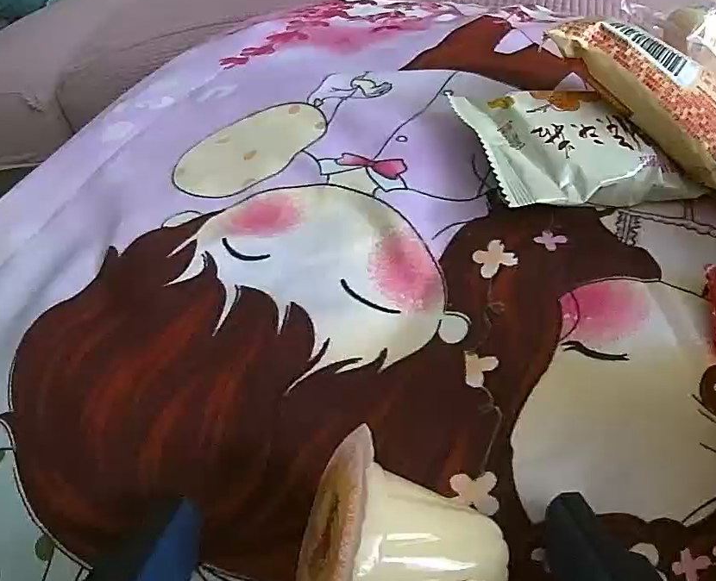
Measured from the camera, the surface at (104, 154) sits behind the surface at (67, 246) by 5.0 cm.
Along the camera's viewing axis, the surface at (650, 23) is 26.0 cm out.
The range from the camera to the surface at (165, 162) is 22.3 cm.
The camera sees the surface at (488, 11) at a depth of 32.6 cm.
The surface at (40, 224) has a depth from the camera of 21.3 cm.
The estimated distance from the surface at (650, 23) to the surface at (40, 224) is 35.1 cm.
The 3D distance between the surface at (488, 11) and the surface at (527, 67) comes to 11.4 cm.
